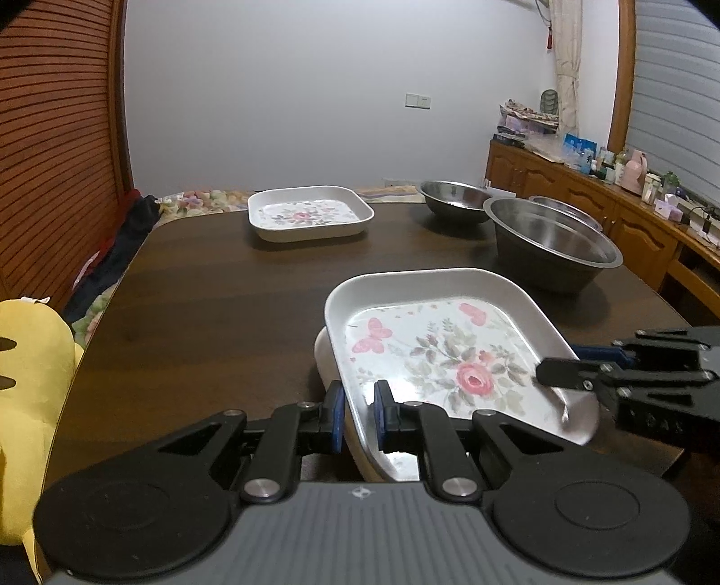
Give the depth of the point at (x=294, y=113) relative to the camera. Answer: 174 centimetres
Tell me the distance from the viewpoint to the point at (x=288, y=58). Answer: 151 centimetres
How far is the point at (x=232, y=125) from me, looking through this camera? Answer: 168 centimetres
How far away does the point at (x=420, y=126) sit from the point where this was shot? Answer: 195 centimetres
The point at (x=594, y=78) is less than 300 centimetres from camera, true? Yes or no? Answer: yes
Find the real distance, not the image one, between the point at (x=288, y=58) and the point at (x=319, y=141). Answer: 59 centimetres
